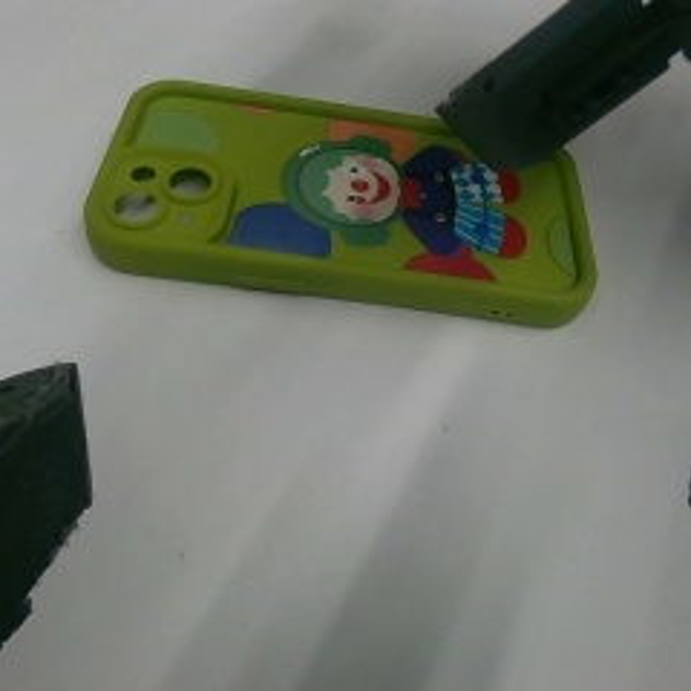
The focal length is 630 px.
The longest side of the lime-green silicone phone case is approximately 5.9 in.
